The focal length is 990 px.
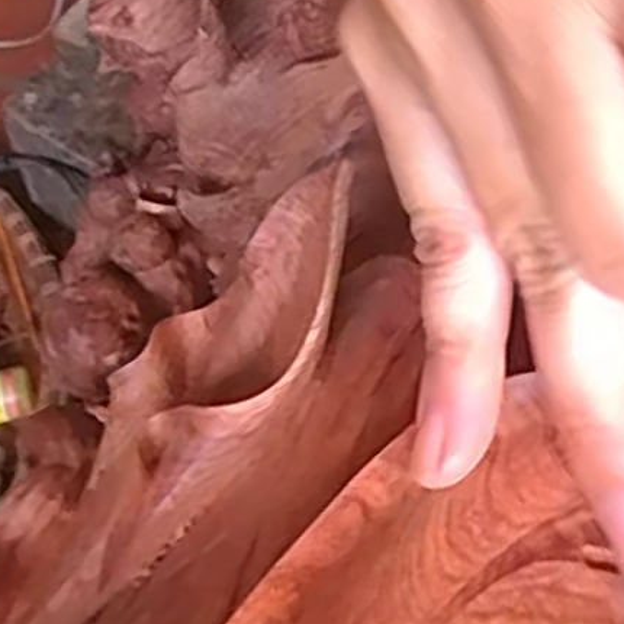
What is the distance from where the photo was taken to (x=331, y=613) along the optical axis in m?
0.139

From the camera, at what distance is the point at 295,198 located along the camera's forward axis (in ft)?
0.629

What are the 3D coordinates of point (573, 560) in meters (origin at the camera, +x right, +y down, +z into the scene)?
(0.037, 0.035, 0.146)

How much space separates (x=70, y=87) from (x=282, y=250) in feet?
0.978

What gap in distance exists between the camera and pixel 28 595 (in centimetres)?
18.8

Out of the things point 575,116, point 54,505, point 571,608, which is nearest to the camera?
point 575,116

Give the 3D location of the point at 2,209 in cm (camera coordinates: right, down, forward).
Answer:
(-14.9, -5.0, 48.2)

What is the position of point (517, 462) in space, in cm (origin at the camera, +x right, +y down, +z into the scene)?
(3.1, 2.2, 15.1)

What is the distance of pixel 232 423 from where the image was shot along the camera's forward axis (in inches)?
6.92

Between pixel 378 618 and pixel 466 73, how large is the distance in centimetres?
7.3

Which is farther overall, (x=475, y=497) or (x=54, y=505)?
(x=54, y=505)

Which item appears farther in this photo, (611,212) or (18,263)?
(18,263)

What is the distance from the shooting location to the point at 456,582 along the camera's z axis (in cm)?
14.0

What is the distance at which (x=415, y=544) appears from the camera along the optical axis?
5.62 inches

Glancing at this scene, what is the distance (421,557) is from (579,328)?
3.8 cm

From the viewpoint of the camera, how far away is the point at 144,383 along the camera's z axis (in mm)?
207

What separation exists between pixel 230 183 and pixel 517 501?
166mm

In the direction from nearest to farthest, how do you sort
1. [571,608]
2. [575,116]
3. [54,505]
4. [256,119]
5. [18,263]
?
[575,116]
[571,608]
[54,505]
[256,119]
[18,263]

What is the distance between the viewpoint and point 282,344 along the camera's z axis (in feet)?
0.619

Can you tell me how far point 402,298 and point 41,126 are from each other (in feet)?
0.966

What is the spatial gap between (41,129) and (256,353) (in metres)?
0.285

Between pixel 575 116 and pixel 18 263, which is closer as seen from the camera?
pixel 575 116

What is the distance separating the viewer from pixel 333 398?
183mm
